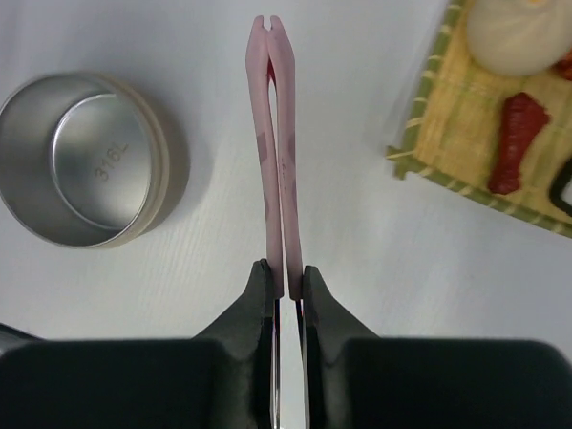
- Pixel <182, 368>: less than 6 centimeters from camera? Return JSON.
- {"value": true}
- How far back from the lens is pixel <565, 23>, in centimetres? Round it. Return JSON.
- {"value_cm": 20}
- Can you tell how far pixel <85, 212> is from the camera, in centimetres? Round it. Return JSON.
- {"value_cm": 29}
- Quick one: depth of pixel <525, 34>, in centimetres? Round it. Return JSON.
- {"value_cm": 20}
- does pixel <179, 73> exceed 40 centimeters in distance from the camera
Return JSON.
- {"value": false}
